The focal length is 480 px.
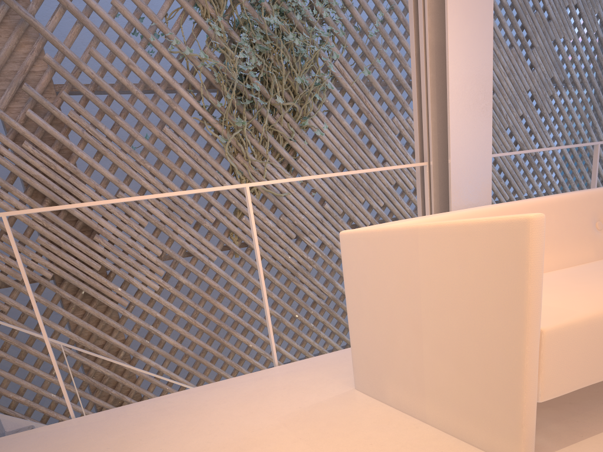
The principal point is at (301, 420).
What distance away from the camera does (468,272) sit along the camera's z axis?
2.30ft

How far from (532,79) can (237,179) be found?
8.02 feet

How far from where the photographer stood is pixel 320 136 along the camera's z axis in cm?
278

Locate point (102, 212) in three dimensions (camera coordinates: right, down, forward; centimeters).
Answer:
(-95, -100, 233)

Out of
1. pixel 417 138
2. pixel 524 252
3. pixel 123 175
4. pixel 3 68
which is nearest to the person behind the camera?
pixel 524 252

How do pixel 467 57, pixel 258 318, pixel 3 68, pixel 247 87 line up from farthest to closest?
pixel 258 318, pixel 247 87, pixel 3 68, pixel 467 57

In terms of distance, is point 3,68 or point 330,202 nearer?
point 3,68

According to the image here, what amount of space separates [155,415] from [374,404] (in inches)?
20.6

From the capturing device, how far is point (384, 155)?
3019mm

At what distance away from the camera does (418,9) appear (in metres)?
1.30

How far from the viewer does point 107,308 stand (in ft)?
8.26

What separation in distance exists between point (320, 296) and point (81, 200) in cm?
141

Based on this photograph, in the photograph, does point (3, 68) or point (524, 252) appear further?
point (3, 68)

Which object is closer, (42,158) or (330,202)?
(42,158)

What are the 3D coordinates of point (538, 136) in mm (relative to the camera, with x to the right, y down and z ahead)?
(1775, -2131, 3627)

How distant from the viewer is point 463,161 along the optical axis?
53.6 inches

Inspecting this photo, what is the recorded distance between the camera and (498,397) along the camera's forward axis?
72 cm

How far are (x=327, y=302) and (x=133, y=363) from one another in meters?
1.29

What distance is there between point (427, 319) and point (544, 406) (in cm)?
29

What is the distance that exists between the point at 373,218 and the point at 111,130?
1.58m

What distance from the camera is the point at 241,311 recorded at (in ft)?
9.45

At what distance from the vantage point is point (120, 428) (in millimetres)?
1112

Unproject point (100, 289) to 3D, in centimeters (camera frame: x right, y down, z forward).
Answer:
(-100, -65, 241)
